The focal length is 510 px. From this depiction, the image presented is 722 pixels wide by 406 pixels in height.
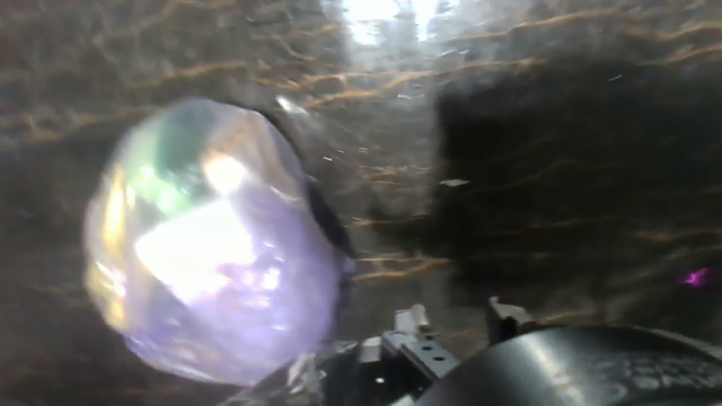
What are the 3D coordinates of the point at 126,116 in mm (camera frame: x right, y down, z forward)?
(-189, -70, 400)

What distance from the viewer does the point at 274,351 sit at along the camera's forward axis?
0.320 metres

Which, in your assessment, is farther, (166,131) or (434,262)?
(434,262)

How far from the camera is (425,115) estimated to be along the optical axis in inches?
14.67

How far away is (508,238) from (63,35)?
371mm

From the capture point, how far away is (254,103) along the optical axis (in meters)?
0.385

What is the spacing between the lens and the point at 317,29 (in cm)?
36.3

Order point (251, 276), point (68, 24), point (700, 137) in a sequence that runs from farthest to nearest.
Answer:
point (68, 24), point (700, 137), point (251, 276)

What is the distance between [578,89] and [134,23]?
0.322 metres

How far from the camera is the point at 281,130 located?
38.9 cm

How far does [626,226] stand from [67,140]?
17.35 inches

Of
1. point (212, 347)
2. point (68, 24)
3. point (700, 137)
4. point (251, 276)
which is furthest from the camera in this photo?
point (68, 24)

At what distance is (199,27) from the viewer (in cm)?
37.2

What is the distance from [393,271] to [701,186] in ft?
0.763

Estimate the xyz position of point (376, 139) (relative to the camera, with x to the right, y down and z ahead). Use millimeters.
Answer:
(6, -50, 383)

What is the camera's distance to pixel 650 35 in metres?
0.337

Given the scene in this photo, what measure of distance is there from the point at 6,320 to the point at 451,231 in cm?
42.8

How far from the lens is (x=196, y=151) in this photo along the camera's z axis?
1.007 feet

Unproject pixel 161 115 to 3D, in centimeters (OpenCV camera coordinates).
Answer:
(-13.4, -5.9, 33.2)

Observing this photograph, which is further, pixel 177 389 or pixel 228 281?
pixel 177 389

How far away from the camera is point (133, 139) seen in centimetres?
31.7

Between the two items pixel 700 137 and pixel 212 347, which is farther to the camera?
pixel 700 137

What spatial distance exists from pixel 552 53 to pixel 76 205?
395 mm
